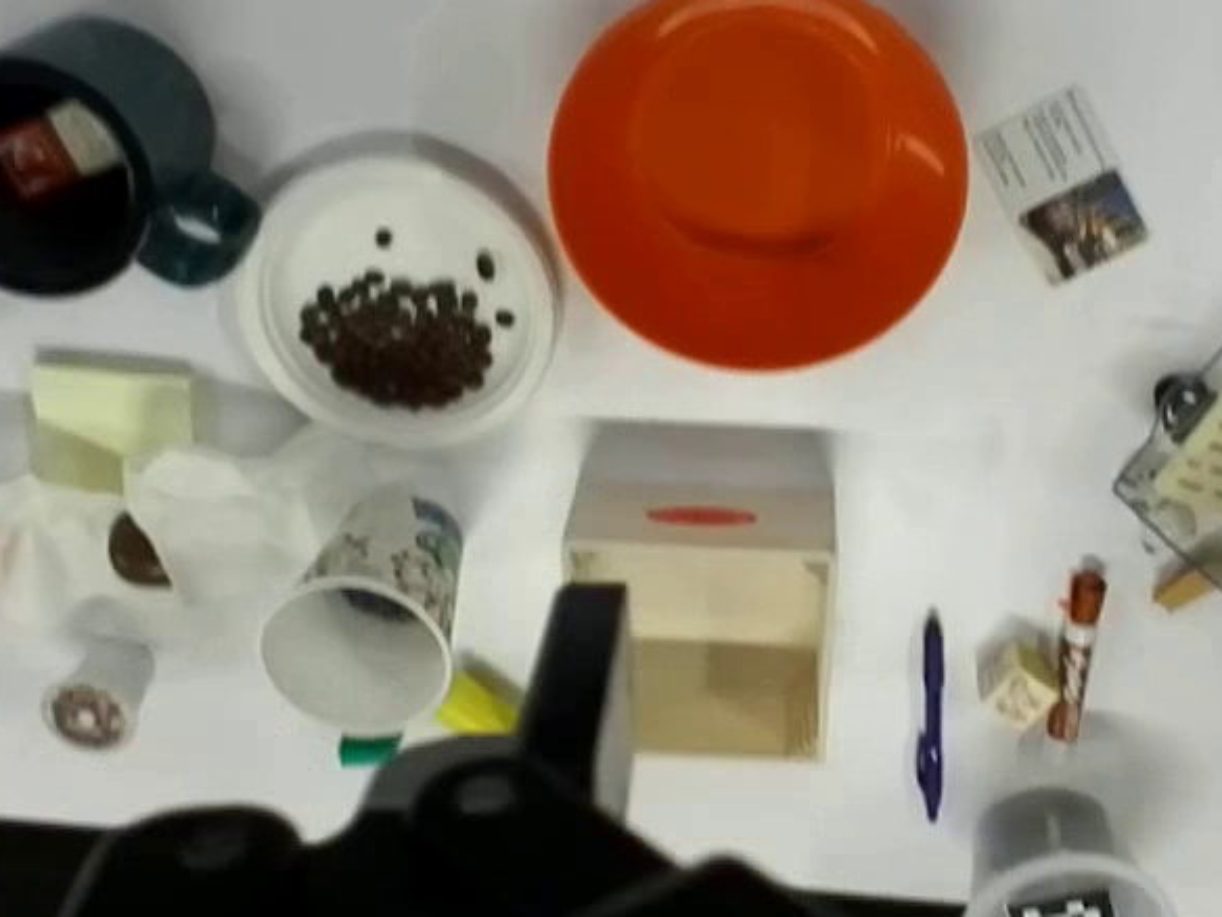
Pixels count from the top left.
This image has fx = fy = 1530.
From end to end, how long is the printed card? I need it in meters. Just the number.
=> 0.081
Determine whether the printed card is narrower than 0.03 m. Answer yes or no.
=> No.
depth check: the wooden box vs the dark green mug, which is farther
=> wooden box
i need the depth for the red packet
I need it in meters. Just the number.
=> 0.657
